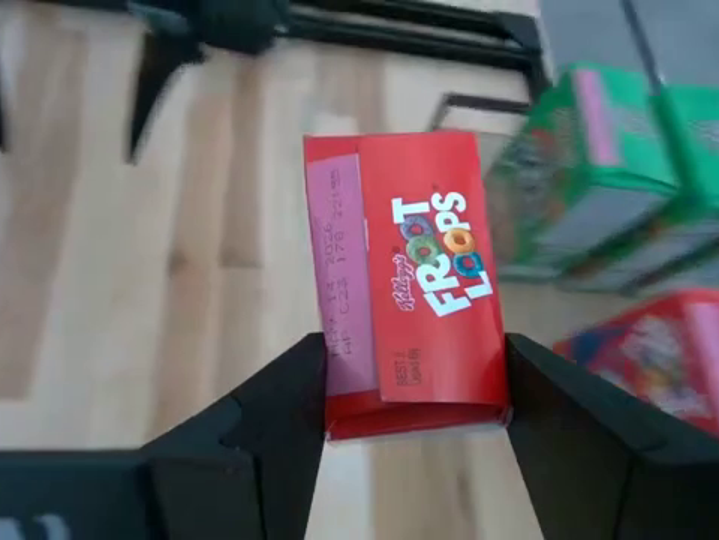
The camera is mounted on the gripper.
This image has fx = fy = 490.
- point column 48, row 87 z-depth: 47.7 cm
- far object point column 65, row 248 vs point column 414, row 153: point column 65, row 248
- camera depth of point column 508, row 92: 61.3 cm
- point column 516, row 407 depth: 9.2 cm
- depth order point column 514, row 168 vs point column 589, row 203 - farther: point column 514, row 168
